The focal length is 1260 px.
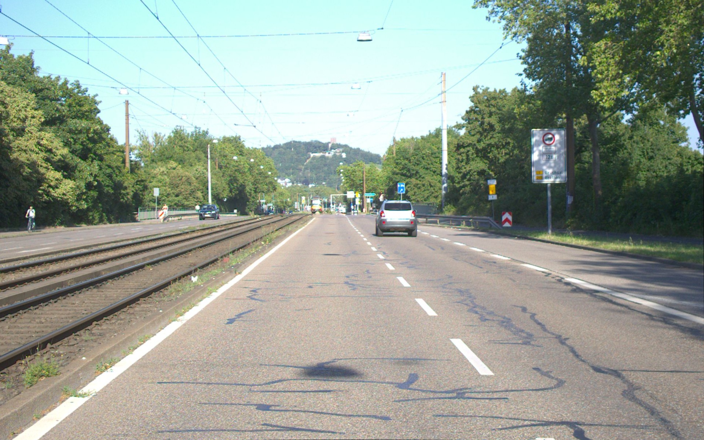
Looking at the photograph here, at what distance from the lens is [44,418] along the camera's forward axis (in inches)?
347

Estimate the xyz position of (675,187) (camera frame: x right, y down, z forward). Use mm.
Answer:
(17066, -1473, 65794)

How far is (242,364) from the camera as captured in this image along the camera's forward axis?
12043 mm

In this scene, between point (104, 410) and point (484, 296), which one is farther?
point (484, 296)

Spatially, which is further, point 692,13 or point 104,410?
point 692,13

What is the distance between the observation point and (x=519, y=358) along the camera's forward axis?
41.2 feet

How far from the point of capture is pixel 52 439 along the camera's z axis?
8.21 metres

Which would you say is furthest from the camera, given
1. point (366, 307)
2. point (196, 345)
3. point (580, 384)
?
point (366, 307)

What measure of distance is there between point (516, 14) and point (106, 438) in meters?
60.2

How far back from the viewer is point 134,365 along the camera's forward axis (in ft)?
38.8

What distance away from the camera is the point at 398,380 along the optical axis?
11034 mm

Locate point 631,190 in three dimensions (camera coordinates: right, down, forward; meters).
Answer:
(13.91, -1.22, 62.05)

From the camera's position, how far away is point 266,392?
10.3 metres

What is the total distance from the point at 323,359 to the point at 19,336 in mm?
5269

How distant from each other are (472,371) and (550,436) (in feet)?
10.8

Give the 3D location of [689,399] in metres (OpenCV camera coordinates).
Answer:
(2.68, 1.44, 9.91)

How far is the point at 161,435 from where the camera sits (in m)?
8.31

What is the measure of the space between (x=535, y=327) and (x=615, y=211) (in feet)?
156

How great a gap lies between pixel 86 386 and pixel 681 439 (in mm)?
4776

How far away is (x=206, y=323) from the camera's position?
16020 mm

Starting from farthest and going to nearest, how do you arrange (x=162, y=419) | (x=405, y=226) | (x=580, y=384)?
(x=405, y=226), (x=580, y=384), (x=162, y=419)

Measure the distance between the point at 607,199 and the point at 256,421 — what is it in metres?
57.3

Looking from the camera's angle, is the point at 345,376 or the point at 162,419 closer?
the point at 162,419
